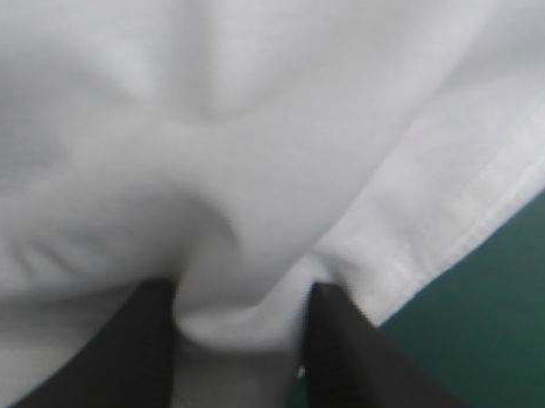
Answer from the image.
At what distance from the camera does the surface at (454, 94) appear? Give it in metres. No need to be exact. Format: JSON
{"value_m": 0.11}

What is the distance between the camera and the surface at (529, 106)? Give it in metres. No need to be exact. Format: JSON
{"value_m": 0.12}

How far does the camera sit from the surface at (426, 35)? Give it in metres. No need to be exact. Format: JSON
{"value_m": 0.10}

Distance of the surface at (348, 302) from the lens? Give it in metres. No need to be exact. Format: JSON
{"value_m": 0.11}

